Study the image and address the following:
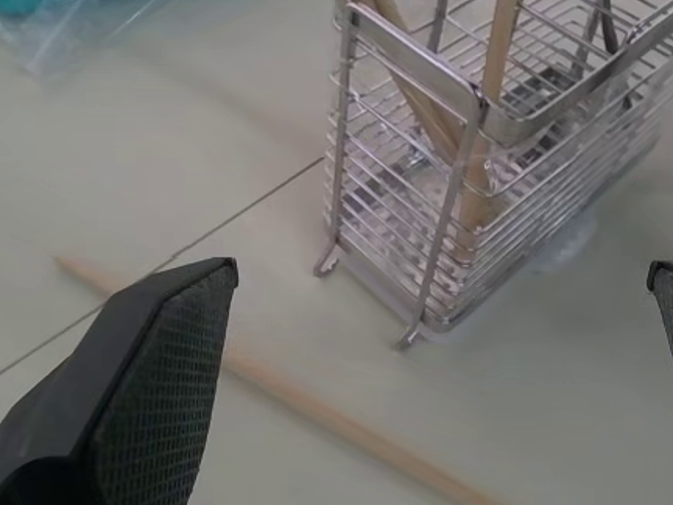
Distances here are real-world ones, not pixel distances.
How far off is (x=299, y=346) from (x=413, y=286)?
2.26 inches

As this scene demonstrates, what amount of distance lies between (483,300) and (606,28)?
14.0 centimetres

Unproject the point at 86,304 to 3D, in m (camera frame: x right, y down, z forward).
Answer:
(-0.110, 0.023, 0.283)

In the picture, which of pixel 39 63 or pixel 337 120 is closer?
pixel 337 120

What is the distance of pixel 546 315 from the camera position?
11.39 inches

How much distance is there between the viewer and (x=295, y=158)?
34.3cm

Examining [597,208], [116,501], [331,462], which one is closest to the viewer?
[116,501]

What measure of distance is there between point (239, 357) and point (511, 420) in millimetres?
119

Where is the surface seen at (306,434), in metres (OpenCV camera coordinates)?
(-0.012, 0.073, 0.252)

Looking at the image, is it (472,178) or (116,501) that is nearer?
(116,501)

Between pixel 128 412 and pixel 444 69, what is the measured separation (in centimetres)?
13.9

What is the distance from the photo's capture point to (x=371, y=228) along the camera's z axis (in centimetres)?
29.0

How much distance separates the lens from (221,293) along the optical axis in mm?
98

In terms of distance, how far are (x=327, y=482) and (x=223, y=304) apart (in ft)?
0.536

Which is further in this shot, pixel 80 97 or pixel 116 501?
pixel 80 97

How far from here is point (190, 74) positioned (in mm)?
382

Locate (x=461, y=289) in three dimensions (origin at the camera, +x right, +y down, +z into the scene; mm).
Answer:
(52, 15, 253)

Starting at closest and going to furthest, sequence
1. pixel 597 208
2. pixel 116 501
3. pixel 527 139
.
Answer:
pixel 116 501, pixel 527 139, pixel 597 208

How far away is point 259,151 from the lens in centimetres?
34.6

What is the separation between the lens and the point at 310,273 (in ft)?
0.982

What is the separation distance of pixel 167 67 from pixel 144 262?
147mm

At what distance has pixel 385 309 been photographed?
0.948 ft

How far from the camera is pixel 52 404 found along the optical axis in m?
0.064
